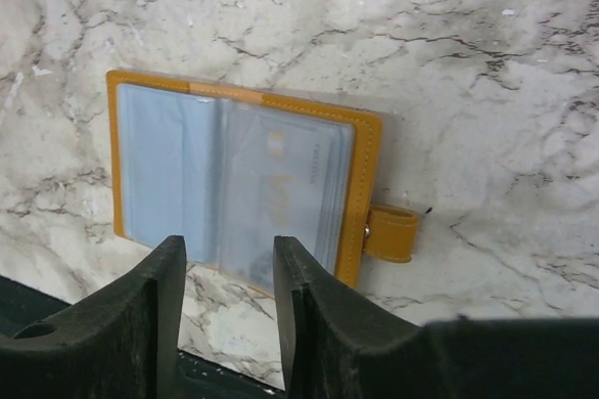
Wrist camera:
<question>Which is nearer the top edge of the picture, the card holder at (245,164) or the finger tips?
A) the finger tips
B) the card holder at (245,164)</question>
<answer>B</answer>
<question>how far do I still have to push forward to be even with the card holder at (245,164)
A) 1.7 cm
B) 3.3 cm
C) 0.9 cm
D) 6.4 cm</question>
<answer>D</answer>
